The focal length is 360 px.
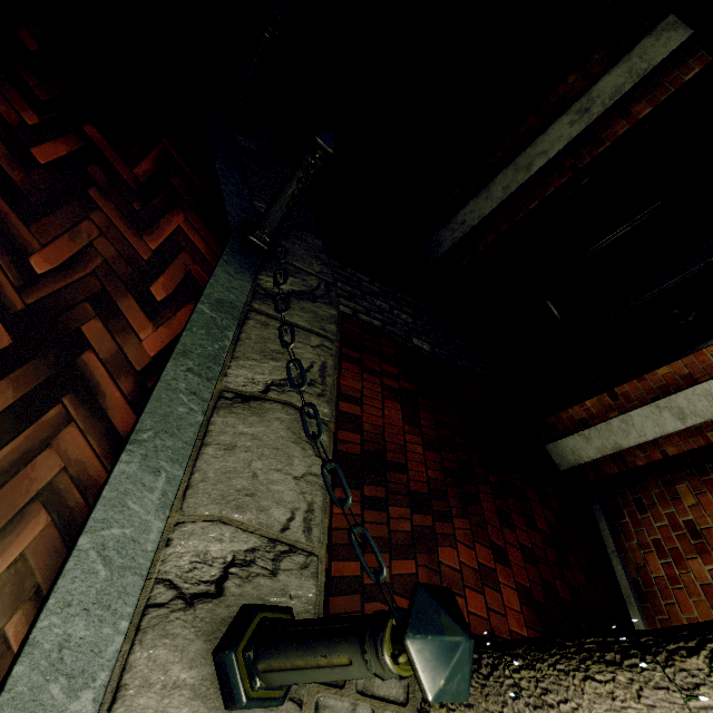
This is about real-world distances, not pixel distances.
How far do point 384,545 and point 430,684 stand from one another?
4.22 ft

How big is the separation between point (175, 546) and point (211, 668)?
0.40m

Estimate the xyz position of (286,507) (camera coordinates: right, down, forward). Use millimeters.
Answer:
(-317, 688, 1625)

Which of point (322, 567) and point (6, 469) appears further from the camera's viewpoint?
point (322, 567)

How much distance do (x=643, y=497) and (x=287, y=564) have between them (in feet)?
13.5

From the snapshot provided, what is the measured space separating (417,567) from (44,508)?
5.63 ft

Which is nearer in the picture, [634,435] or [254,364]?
[254,364]

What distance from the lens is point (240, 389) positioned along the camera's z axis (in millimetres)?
1803

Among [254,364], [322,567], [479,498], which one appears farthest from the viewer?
[479,498]

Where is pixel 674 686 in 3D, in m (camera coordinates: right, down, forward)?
(0.95, 0.99, 1.06)

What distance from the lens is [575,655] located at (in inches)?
50.4

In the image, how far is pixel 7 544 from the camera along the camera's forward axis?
1135mm

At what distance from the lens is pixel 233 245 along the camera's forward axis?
92.7 inches

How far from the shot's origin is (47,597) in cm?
103

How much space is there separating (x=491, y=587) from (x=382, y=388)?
1458 millimetres

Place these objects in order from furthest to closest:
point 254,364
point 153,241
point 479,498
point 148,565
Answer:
point 479,498 > point 153,241 > point 254,364 > point 148,565

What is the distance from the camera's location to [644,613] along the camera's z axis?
328cm

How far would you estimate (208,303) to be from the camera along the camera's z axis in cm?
196

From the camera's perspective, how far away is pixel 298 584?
4.84ft

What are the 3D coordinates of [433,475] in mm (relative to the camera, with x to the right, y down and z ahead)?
(539, 826, 2480)

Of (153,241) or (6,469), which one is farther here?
(153,241)

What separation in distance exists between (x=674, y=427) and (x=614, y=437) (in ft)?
1.62

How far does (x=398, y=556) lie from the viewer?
1.92m
